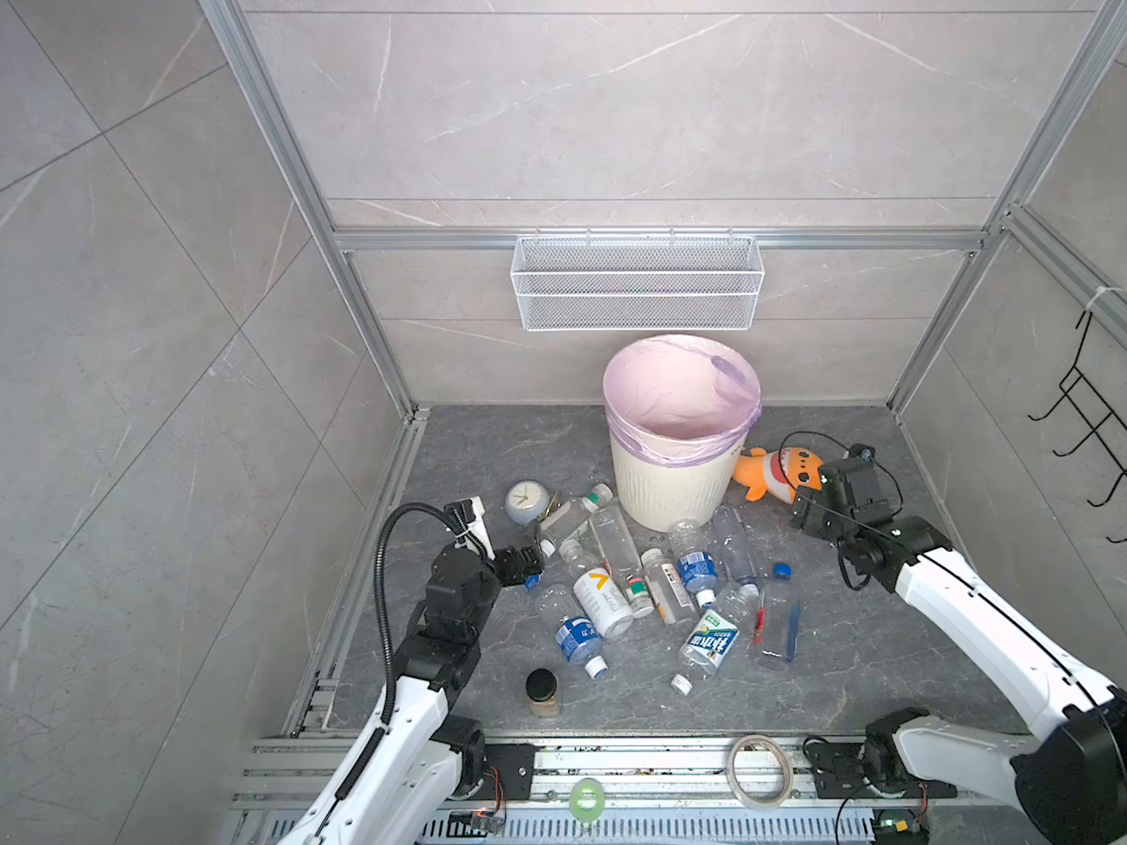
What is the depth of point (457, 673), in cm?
58.1
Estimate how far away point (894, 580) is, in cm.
56.0
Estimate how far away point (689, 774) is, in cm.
76.3
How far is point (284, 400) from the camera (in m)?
0.842
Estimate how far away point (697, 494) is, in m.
0.900
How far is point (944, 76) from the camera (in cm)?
75.5
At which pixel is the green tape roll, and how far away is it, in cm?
(587, 797), 73.8 cm
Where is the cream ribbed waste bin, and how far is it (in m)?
(651, 493), 0.900 m
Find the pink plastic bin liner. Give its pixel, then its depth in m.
(673, 401), 1.029 m
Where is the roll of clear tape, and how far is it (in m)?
(752, 805), 0.720 m
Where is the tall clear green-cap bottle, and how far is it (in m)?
(609, 527), 1.014 m
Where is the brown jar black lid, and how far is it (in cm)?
(540, 685), 73.8 cm
